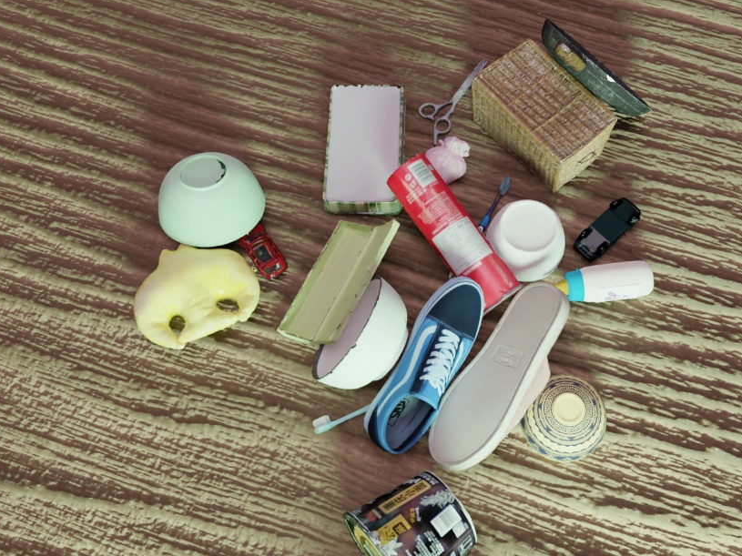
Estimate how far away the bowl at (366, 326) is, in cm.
107.5
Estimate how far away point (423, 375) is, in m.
1.01
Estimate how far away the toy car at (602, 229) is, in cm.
119.7
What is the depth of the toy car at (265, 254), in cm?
117.6
